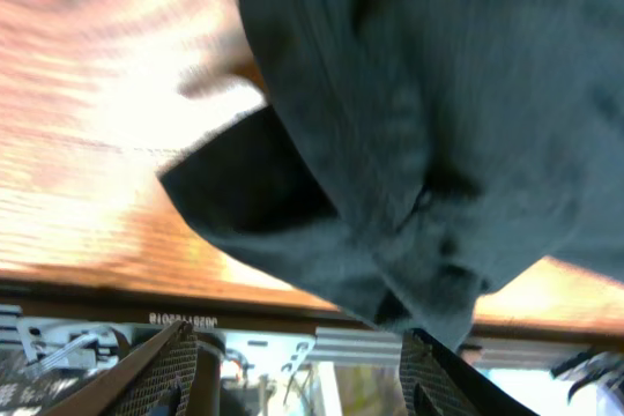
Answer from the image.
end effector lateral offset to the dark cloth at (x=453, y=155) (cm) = 7.9 to the right
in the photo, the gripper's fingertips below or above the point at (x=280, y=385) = above
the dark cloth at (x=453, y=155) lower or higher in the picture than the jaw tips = higher
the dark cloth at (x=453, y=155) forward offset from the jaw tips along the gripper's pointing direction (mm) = 115
